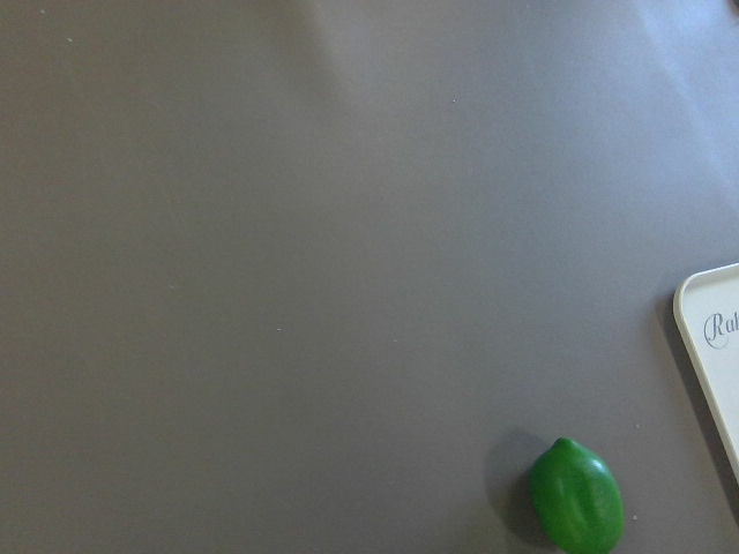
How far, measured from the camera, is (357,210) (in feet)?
1.233

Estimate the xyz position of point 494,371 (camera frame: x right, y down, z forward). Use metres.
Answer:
(0.086, 0.063, 0.370)

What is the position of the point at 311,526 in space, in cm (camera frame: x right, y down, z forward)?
(-3.4, 14.1, 30.7)

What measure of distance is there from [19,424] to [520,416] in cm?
29.9

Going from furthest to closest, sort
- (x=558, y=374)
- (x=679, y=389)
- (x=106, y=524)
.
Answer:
(x=679, y=389) > (x=558, y=374) > (x=106, y=524)

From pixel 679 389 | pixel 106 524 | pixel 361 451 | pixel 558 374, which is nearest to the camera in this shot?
pixel 106 524

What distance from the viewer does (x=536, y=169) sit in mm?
432

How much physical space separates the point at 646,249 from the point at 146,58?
16.00 inches

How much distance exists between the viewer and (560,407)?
375mm

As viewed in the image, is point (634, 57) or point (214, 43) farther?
point (634, 57)

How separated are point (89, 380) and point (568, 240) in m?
0.345

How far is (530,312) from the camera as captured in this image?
39.2 cm

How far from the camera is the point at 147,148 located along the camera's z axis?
347mm

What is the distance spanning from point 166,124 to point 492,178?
239mm

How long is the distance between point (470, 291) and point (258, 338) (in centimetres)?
15.2

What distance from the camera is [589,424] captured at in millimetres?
378

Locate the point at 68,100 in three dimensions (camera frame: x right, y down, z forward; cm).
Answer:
(-19.2, -11.4, 34.1)

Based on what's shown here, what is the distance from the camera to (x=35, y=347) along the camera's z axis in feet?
0.967

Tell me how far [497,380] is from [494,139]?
0.192 metres

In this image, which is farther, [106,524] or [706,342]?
[706,342]

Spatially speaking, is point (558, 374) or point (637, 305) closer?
point (558, 374)

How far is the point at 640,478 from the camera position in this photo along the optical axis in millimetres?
376

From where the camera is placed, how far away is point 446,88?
1.413 ft
